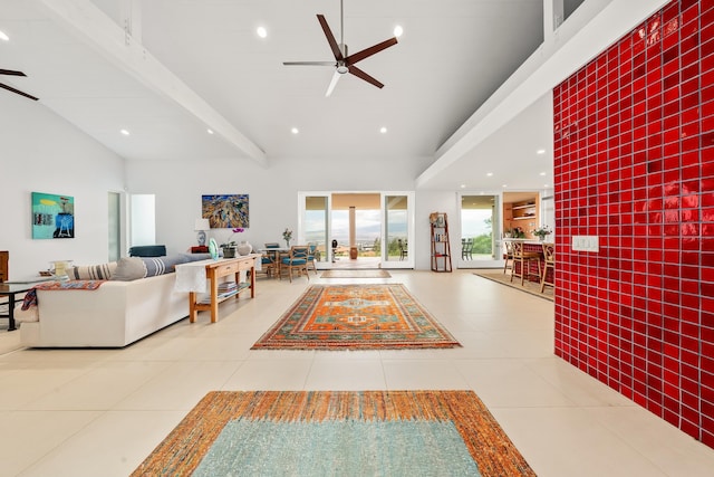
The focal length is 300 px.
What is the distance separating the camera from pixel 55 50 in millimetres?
4832

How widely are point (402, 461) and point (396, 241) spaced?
7726mm

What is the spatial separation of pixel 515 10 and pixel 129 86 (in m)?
6.68

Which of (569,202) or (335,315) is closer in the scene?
(569,202)

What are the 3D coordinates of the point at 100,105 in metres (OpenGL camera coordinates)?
(-5.28, 2.74, -6.19)

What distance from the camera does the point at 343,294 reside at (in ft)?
16.9

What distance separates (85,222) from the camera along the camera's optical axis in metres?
7.16

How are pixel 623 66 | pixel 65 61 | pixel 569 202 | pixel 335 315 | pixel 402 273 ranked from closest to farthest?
pixel 623 66
pixel 569 202
pixel 335 315
pixel 65 61
pixel 402 273

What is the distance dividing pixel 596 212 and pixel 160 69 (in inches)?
200

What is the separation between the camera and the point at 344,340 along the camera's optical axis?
2.95 meters

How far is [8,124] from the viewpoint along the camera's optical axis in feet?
18.2

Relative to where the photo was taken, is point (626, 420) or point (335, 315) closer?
point (626, 420)

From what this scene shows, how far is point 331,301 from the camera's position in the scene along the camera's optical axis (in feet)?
15.4

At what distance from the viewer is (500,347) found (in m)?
2.74

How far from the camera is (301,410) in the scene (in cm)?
176

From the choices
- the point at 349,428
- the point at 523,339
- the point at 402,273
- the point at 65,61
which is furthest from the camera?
the point at 402,273

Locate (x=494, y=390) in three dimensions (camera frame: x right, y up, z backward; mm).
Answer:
(918, -1010, -1999)

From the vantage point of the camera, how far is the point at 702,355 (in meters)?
1.51

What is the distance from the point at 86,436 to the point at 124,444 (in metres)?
0.26

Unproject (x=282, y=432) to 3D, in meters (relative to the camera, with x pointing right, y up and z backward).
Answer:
(-0.39, -1.01, -1.56)

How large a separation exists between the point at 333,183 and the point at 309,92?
3015mm

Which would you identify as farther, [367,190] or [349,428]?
[367,190]

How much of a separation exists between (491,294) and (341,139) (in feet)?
16.3
